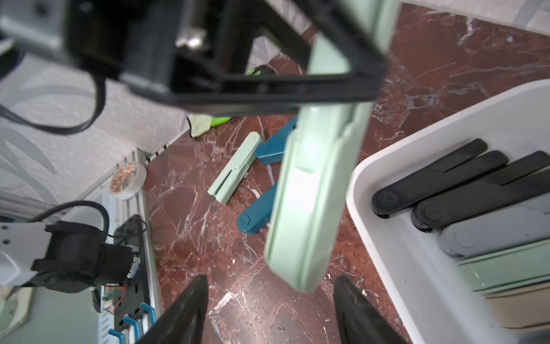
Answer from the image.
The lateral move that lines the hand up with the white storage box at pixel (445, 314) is one hundred eighty-three millimetres right.
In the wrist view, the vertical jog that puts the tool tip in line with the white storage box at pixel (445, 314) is one hundred twenty-three millimetres down.
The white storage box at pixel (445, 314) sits one hundred ninety-nine millimetres from the camera.
